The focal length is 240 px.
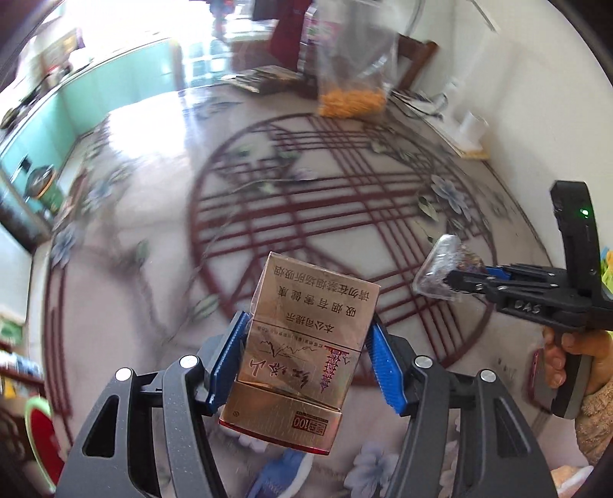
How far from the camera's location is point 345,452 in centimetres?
14.4

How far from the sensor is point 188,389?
0.060m

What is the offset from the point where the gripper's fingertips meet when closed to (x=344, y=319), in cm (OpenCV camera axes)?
(1.7, -0.7, -2.6)

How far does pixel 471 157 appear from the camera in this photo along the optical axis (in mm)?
413

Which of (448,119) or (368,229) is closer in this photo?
(368,229)

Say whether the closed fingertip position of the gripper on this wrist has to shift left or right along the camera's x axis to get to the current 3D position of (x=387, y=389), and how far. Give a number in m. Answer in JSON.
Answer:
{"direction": "right", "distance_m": 0.031}

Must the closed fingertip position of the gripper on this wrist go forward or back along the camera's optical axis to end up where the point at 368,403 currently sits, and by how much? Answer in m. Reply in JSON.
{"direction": "forward", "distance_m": 0.037}

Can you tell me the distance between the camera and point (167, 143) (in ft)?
0.927

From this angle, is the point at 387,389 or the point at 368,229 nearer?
the point at 387,389

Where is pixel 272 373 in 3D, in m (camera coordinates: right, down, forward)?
(-0.016, 0.053, 0.098)

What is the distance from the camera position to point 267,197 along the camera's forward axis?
0.254m

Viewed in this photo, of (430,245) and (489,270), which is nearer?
(489,270)

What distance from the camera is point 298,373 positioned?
9.8cm

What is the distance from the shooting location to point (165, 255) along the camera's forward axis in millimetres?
202

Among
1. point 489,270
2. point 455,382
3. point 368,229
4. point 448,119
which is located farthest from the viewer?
point 448,119

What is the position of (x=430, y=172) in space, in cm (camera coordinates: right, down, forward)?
(20.6, -14.4, 33.8)

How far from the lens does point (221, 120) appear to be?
32.3 centimetres

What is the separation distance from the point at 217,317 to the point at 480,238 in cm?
36.2

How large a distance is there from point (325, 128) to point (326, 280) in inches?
12.79

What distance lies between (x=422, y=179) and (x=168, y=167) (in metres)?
0.370

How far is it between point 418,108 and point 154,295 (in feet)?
2.121

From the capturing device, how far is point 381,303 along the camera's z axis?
0.701 ft

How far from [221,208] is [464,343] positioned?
0.304 m

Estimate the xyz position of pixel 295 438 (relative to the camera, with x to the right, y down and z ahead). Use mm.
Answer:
(-5, 83, 85)

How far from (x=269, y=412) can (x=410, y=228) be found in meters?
0.252

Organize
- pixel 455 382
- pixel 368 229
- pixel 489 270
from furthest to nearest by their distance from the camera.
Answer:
pixel 368 229, pixel 489 270, pixel 455 382

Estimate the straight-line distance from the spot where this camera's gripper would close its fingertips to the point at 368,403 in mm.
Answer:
110
